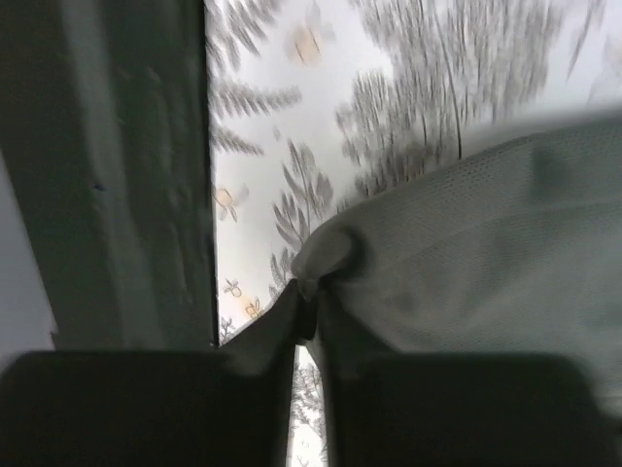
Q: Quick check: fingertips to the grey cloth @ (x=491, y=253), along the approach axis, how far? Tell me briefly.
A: 0.2 inches ahead.
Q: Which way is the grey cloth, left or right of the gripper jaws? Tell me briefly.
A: Right, I think.
